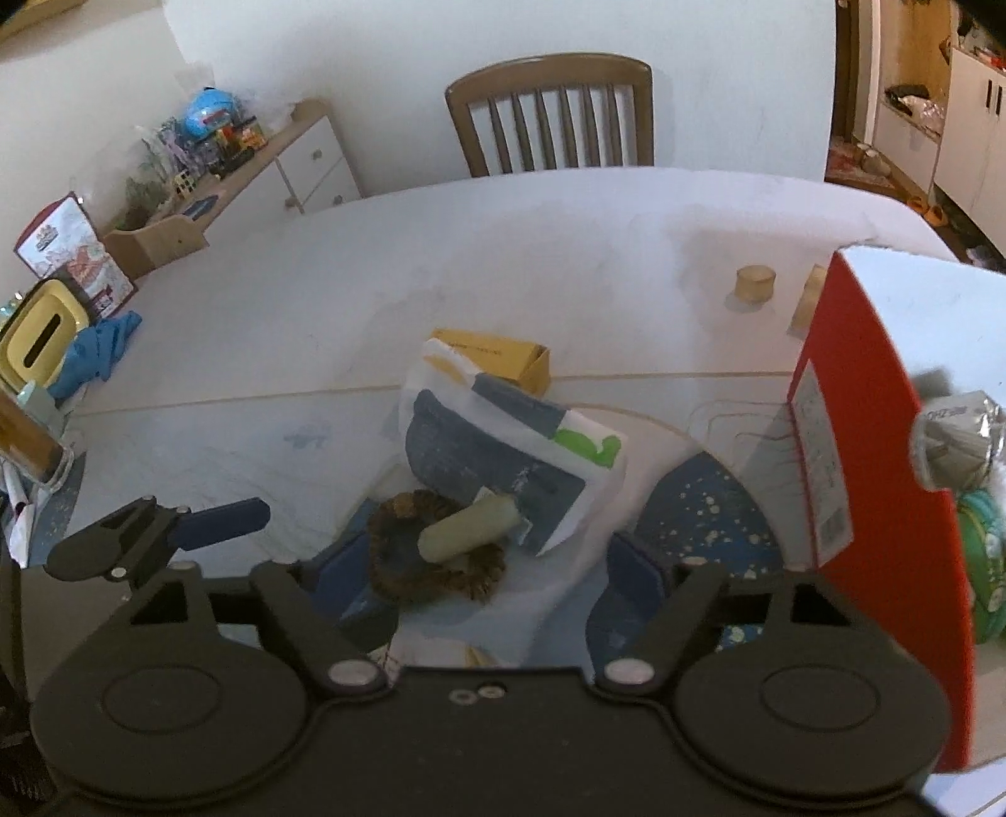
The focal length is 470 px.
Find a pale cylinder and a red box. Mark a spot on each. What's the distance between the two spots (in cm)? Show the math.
Pale cylinder: at (468, 535), depth ≈ 20.9 cm
Red box: at (874, 440), depth ≈ 13.6 cm
Gap across the image ≈ 16.5 cm
Depth gap = 20.9 - 13.6 = 7.3 cm
Straight-line distance = √(gap across the image² + depth gap²) = √(16.5² + 7.3²) = 18.0 cm
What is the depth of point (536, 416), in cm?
20.6
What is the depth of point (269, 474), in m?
0.296
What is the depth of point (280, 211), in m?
0.809
